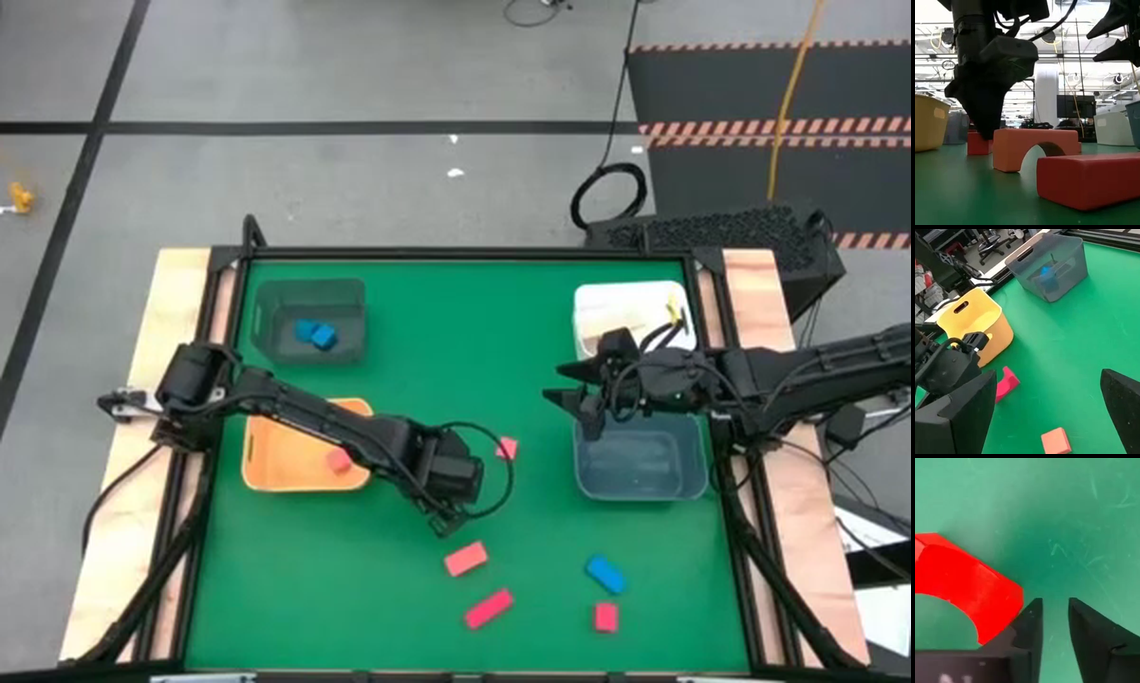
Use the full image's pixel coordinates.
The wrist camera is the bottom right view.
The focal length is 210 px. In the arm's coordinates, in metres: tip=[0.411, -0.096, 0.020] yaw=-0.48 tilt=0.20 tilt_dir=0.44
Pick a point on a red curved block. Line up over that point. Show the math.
Red curved block: pixel (951, 582)
Where the gripper would land: (1049, 600)
Gap right in the picture ≈ -0.053 m
Gap up in the picture ≈ 0.015 m
Picture right, in the arm's axes = (cos(yaw), sin(yaw)) = (cos(-0.48), sin(-0.48)) = (0.887, -0.462)
Picture up, in the arm's axes = (-sin(yaw), cos(yaw)) = (0.462, 0.887)
Move = gap right · picture right + gap up · picture up = -0.053 · (0.887, -0.462) + 0.015 · (0.462, 0.887) = (-0.040, 0.038) m
Target = tip + move = (0.411, -0.096) + (-0.040, 0.038) = (0.371, -0.058) m
Length of the move = √((-0.040)² + 0.038²) = 0.055 m
Already lined up (within 0.02 m)? 0.055 ≥ 0.02, so no
